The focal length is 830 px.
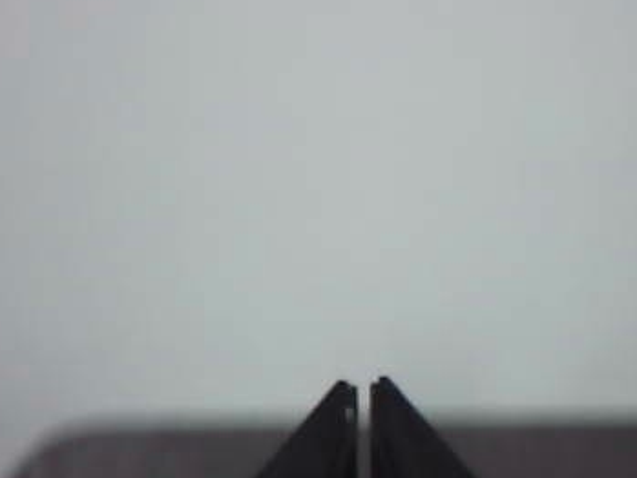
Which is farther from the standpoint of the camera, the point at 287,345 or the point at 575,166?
the point at 287,345

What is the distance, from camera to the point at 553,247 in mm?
761

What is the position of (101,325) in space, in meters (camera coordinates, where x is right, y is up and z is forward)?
(-0.206, -0.082, 0.811)

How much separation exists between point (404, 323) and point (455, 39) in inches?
10.62

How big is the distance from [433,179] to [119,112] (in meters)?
0.292

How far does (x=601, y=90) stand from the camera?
2.388 ft

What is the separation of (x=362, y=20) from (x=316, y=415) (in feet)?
2.150

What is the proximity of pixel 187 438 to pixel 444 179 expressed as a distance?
0.351 m

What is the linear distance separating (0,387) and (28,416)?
0.127ft

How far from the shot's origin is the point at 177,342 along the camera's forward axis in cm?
81.0

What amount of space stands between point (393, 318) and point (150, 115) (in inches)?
11.53

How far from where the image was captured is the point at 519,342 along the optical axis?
0.787 meters

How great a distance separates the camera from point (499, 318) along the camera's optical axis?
0.781 metres

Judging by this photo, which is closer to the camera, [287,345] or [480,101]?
[480,101]

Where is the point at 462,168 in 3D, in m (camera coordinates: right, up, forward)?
(0.132, 0.064, 0.750)

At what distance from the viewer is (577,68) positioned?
726 millimetres

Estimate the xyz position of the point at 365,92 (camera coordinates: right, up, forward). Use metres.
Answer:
(0.043, 0.133, 0.744)

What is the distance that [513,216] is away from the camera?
2.482ft

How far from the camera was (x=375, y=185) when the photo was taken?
760 mm

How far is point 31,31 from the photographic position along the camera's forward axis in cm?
74.7

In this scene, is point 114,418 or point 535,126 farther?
point 114,418
